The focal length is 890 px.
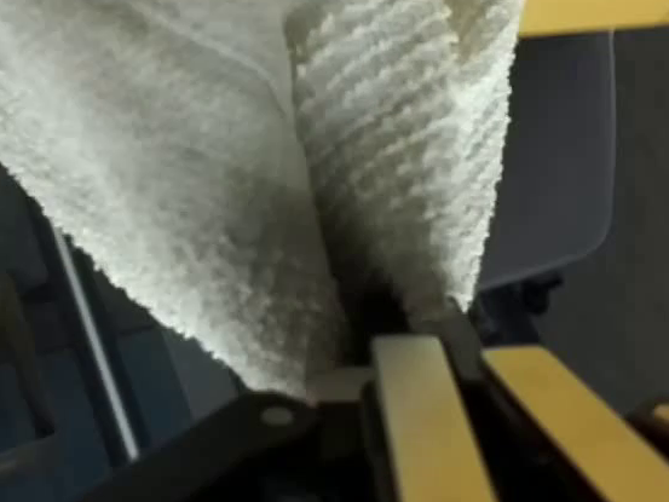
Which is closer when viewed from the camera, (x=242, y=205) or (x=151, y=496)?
(x=151, y=496)

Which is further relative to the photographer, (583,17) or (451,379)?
(583,17)

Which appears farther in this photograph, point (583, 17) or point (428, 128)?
point (583, 17)

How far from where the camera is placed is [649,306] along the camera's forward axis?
181.0cm

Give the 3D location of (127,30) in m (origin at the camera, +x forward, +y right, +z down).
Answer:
(0.130, -0.031, -0.033)

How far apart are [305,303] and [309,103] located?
34 mm

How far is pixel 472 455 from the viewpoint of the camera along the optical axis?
0.106 m

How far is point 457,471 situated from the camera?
10.2 cm

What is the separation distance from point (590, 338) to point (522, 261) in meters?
1.189

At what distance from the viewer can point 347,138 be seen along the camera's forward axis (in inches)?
5.47

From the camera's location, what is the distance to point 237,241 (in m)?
0.143

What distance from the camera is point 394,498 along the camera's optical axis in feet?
0.316

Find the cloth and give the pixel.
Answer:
(200, 93)

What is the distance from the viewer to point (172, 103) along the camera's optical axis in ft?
0.439

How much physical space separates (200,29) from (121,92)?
0.016 metres

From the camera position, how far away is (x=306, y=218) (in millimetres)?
144

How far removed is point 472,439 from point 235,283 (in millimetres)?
50

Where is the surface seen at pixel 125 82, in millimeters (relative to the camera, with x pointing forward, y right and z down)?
(133, -32, -26)
